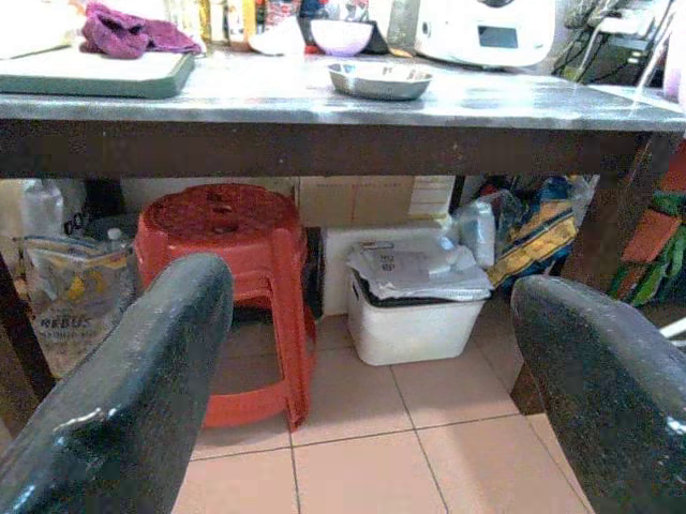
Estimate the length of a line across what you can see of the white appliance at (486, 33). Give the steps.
Physical size ≈ 30.4 cm
Edge pixels: (416, 33), (553, 33)
Size in the image = 553 − 416 = 137 px
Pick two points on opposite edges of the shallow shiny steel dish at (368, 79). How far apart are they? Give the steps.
Physical size ≈ 13.0 cm
Edge pixels: (332, 77), (428, 84)
Size in the image = √((428 − 332)² + (84 − 77)²) = 96 px
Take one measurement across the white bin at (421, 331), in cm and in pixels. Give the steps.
Physical size ≈ 32.3 cm
Edge pixels: (348, 317), (467, 340)
Size in the image = √((467 − 348)² + (340 − 317)²) = 121 px
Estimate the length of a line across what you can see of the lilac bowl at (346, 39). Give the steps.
Physical size ≈ 12.4 cm
Edge pixels: (313, 36), (368, 41)
Size in the image = √((368 − 313)² + (41 − 36)²) = 55 px
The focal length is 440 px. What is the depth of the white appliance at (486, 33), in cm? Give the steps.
Depth = focal length × physical size / size in the image = 440 × 30.4 / 137 = 97.6 cm
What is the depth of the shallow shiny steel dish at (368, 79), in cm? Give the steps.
Depth = focal length × physical size / size in the image = 440 × 13.0 / 96 = 59.6 cm
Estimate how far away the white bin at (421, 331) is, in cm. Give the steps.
Depth = focal length × physical size / size in the image = 440 × 32.3 / 121 = 117.5 cm
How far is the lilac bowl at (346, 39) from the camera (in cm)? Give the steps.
Depth = focal length × physical size / size in the image = 440 × 12.4 / 55 = 99.2 cm
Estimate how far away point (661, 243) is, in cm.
116.5
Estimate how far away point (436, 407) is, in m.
1.060
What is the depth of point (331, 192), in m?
1.121
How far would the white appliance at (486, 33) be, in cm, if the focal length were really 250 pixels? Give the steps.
Depth = focal length × physical size / size in the image = 250 × 30.4 / 137 = 55.5 cm
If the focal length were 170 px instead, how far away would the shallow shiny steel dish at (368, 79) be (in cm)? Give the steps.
Depth = focal length × physical size / size in the image = 170 × 13.0 / 96 = 23.0 cm
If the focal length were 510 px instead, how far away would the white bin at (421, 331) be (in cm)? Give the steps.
Depth = focal length × physical size / size in the image = 510 × 32.3 / 121 = 136.1 cm
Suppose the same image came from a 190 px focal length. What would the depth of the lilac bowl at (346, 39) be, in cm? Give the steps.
Depth = focal length × physical size / size in the image = 190 × 12.4 / 55 = 42.8 cm
